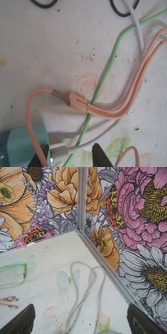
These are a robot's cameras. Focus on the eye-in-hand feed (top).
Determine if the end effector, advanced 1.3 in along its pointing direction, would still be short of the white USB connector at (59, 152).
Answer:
No
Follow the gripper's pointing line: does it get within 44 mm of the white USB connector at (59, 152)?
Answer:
Yes
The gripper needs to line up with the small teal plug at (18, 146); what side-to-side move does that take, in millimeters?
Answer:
left by 40
